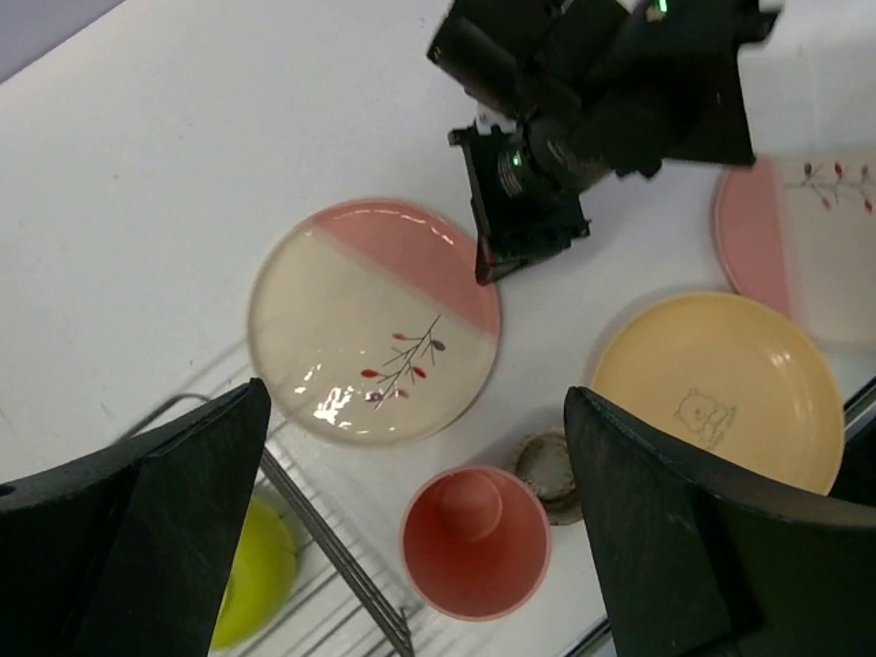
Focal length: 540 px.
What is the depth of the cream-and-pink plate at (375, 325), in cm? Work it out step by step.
True size ≈ 21.2 cm
Edges: (249, 322), (498, 322)
Apparent size = 498 - 249 = 249 px
Depth = focal length * true size / apparent size = 540 * 21.2 / 249 = 46.0 cm
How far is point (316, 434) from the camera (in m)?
0.443
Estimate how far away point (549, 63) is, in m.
0.239
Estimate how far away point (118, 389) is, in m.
0.451
